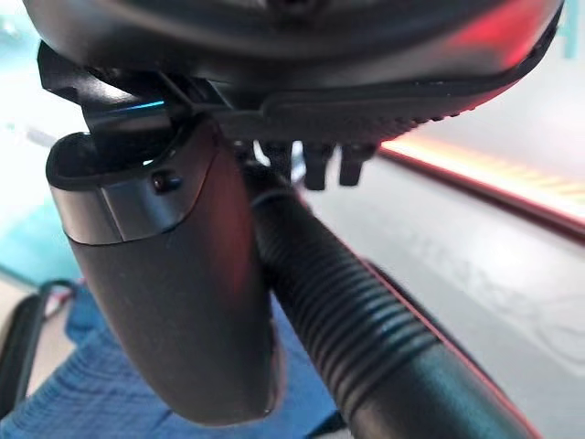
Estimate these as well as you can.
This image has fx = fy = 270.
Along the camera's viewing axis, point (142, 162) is 6.1 centimetres out.
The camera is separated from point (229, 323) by 7.3 centimetres.
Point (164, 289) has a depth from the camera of 6.3 centimetres.
